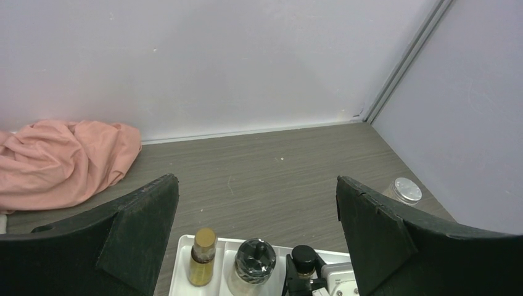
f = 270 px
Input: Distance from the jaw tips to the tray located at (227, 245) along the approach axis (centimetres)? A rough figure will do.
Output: About 10 centimetres along the axis.
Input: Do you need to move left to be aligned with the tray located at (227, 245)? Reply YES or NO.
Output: YES
